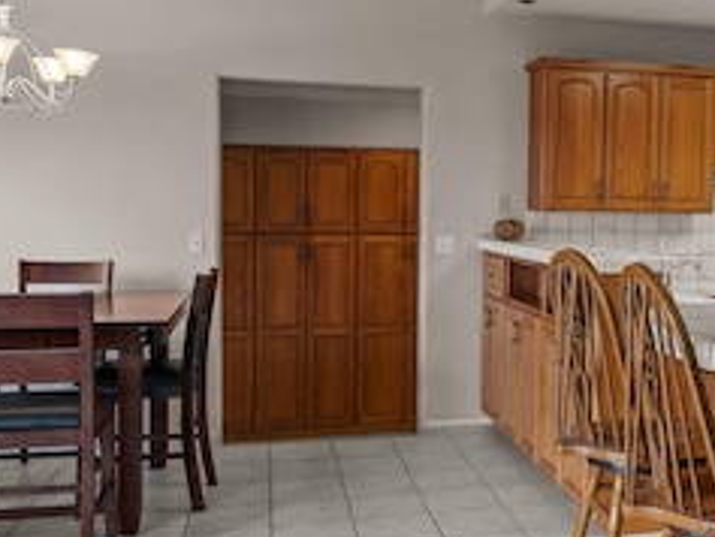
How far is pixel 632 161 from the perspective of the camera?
5215mm

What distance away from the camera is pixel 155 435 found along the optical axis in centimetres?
455

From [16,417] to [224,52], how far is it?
8.20ft

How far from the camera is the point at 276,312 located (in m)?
6.29

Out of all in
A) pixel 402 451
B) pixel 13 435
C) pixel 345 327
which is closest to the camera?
pixel 13 435

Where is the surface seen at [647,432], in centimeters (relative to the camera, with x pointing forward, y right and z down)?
(199, 61, 35)

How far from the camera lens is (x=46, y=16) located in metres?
5.36

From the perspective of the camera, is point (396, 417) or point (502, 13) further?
point (396, 417)

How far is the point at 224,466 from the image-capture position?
201 inches

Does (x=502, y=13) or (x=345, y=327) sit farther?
(x=345, y=327)

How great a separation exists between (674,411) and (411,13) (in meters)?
3.85

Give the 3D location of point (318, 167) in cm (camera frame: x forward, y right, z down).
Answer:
(622, -21, -63)

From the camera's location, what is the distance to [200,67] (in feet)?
17.7

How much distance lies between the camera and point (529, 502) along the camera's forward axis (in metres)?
4.19

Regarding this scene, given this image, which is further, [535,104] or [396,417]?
[396,417]

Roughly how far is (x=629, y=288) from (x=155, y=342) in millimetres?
2732

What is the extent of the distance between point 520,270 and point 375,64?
4.67 feet

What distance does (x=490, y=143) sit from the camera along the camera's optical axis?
215 inches

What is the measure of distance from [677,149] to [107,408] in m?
3.21

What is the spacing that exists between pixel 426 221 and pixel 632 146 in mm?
1210

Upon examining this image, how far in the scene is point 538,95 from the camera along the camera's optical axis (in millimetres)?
5272

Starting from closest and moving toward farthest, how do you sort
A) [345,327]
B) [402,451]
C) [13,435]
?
[13,435], [402,451], [345,327]

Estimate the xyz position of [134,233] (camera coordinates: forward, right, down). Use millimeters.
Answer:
(5415, -1103, -187)
